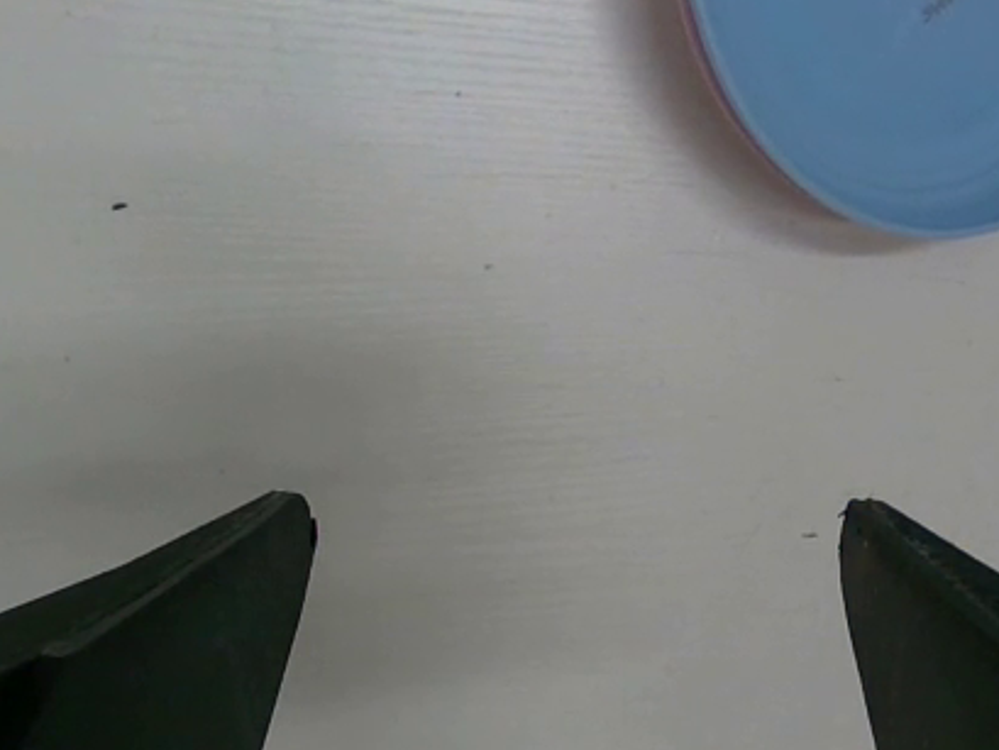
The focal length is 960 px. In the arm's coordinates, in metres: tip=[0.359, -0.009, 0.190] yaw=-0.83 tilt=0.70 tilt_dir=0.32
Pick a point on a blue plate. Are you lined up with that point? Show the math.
Blue plate: at (941, 1)
Going straight down, the gripper lands at: (414, 332)
Gap right in the picture ~ 0.178 m
Gap up in the picture ~ 0.107 m
Picture right, in the arm's axes = (cos(yaw), sin(yaw)) = (cos(-0.83), sin(-0.83)) = (0.675, -0.738)
Picture up, in the arm's axes = (-sin(yaw), cos(yaw)) = (0.738, 0.675)
Move = gap right * picture right + gap up * picture up = 0.178 * (0.675, -0.738) + 0.107 * (0.738, 0.675) = (0.199, -0.059) m
Goal = tip + move = (0.359, -0.009) + (0.199, -0.059) = (0.558, -0.068) m
Distance to move = sqrt(0.199**2 + (-0.059)**2) = 0.208 m
Lined up (within 0.02 m)? 0.208 >= 0.02, so no
